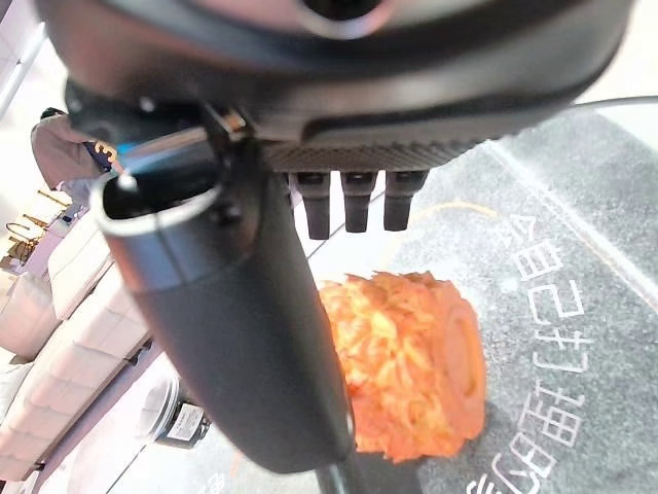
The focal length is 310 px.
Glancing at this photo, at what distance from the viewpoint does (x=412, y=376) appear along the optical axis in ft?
0.38

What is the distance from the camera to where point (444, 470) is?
0.500 feet

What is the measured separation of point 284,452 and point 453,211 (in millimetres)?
195

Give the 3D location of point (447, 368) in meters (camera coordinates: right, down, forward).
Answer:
(0.047, 0.044, 0.119)

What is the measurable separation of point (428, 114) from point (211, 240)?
3.9 centimetres

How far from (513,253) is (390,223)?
0.08 m

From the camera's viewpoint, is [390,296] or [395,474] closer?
[390,296]

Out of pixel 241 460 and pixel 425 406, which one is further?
pixel 241 460

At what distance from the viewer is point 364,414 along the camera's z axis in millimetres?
117

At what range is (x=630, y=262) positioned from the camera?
0.13 meters

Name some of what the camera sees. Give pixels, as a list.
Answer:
- pineapple [406, 360]

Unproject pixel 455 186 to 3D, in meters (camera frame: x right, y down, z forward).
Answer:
(0.096, -0.052, 0.228)

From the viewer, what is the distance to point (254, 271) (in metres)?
0.05

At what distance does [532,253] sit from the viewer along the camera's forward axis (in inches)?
6.49

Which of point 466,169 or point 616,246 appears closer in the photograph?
point 616,246

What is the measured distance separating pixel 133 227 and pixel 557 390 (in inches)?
6.59

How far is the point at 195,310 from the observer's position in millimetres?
49

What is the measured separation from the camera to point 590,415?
12.1 centimetres
